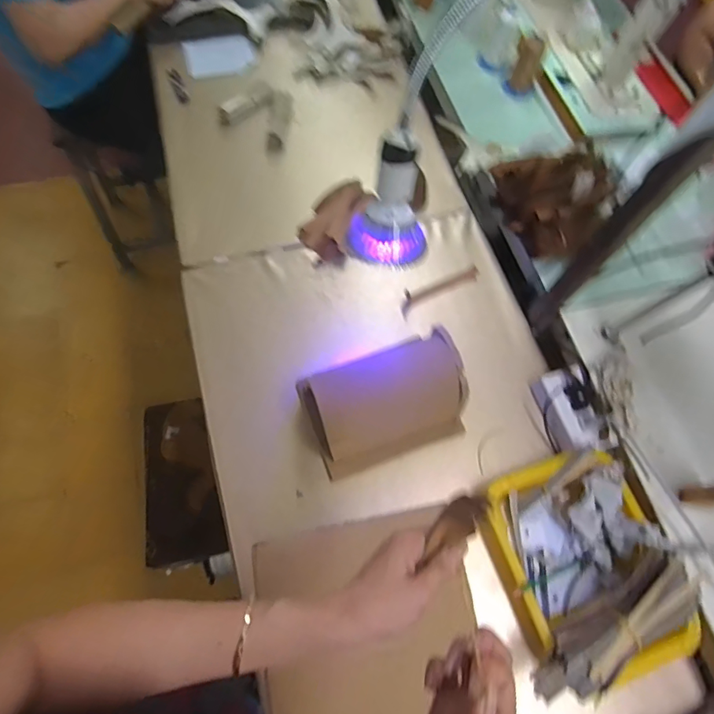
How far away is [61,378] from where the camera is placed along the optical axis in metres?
1.396

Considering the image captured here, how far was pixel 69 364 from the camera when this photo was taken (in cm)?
140.6

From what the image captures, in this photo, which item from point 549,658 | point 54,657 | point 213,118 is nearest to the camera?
point 54,657

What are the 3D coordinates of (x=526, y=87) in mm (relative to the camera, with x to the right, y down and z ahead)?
(342, -544, 902)

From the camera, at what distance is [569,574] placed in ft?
1.924

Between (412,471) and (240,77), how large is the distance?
0.839 meters

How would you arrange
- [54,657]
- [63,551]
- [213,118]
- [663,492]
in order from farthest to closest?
[63,551], [213,118], [663,492], [54,657]

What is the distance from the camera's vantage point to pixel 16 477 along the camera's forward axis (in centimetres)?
129.9

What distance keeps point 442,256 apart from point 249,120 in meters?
0.463

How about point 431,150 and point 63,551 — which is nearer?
point 431,150

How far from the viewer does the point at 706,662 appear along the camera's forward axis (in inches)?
22.12

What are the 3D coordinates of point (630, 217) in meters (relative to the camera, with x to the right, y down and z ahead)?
(0.307, -0.157, 0.501)

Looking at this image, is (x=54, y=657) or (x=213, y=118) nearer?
(x=54, y=657)

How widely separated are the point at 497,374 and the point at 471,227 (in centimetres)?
28.0

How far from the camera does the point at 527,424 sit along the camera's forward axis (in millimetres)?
674

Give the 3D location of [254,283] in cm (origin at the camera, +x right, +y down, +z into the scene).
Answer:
(-16.9, -12.2, 73.9)

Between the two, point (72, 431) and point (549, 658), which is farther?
point (72, 431)

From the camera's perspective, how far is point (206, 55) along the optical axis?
3.052 feet

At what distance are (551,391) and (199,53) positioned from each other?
959 millimetres

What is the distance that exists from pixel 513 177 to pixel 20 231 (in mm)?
1576

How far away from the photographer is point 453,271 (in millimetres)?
759

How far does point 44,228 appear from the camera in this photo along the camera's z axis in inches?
59.36

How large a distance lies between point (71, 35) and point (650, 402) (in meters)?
1.227
